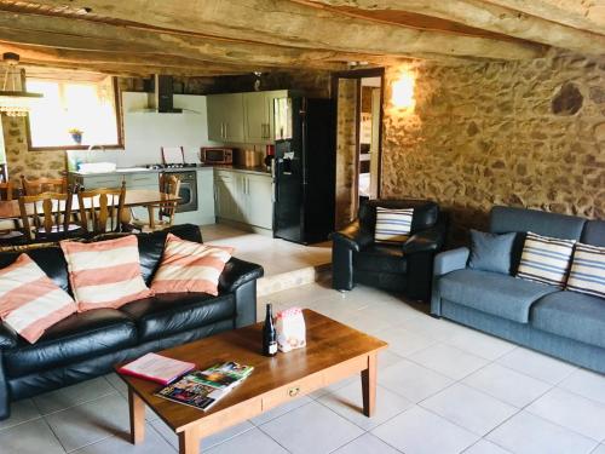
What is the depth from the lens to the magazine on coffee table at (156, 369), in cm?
252.3
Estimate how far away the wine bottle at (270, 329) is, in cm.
270.1
